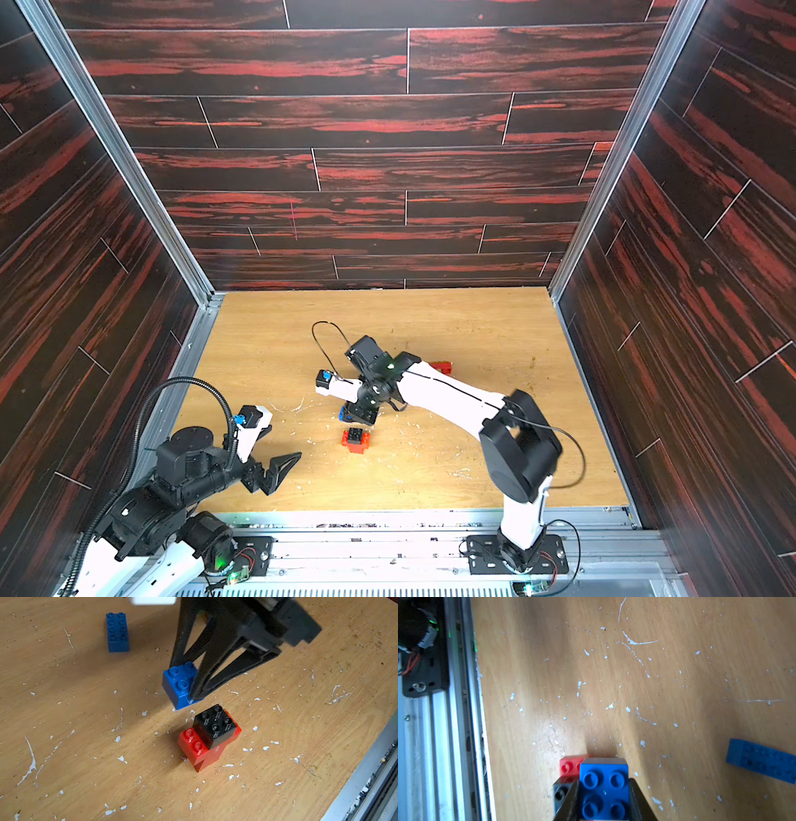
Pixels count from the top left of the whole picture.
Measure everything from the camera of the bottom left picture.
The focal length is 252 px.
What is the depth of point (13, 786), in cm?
27.2
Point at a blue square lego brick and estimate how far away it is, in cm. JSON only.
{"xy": [177, 685], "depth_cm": 22.1}
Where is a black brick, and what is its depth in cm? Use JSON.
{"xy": [215, 723], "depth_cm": 24.9}
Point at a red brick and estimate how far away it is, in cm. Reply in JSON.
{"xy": [190, 745], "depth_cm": 26.1}
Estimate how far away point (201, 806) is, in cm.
28.6
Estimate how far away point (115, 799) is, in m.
0.278
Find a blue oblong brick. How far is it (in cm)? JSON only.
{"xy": [117, 633], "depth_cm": 38.7}
